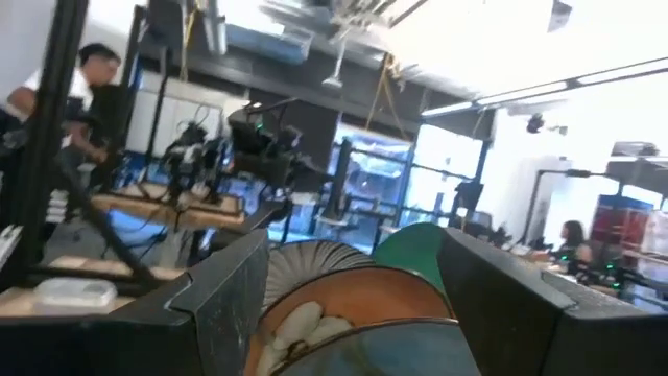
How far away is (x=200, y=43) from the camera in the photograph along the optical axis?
4106mm

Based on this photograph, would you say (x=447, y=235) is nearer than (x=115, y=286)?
Yes

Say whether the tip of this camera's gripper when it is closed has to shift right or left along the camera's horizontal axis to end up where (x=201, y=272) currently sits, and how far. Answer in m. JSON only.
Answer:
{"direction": "left", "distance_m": 0.040}

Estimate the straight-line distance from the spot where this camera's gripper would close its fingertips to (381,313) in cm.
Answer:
22.1

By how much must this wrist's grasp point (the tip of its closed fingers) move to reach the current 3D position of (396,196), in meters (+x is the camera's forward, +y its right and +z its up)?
(4.669, 0.878, -0.147)

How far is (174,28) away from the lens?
368.0cm

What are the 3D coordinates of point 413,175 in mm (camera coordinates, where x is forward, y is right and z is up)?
(4785, 1140, 127)

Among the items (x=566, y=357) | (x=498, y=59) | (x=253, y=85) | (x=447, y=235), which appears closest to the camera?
(x=566, y=357)

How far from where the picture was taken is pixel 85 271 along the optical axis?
67.9 centimetres

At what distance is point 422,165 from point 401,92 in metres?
1.059

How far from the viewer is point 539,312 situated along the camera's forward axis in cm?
6.3

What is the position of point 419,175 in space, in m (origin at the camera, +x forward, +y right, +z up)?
(4.788, 1.214, 0.127)

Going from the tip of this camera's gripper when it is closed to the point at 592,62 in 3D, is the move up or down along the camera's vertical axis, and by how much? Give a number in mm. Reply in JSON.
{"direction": "up", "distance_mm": 1027}

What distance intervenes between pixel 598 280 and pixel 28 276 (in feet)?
12.948

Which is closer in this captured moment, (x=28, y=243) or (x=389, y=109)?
(x=28, y=243)

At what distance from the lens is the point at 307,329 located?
0.982ft

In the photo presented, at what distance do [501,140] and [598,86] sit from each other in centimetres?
182.4

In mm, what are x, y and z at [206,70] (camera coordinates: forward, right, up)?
(4167, -1551, 1404)

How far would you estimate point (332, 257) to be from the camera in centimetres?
41.1

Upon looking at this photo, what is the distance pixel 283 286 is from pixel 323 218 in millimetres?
3561

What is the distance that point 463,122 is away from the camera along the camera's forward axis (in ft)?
15.832

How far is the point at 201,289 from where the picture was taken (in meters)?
0.067

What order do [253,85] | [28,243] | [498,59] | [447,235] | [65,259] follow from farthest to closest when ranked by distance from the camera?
[253,85], [498,59], [65,259], [28,243], [447,235]

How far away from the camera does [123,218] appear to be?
1990 mm

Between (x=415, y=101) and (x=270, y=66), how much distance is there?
6.665 feet

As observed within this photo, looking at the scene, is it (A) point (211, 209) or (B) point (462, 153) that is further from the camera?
(B) point (462, 153)

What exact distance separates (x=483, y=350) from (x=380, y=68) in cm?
492.8
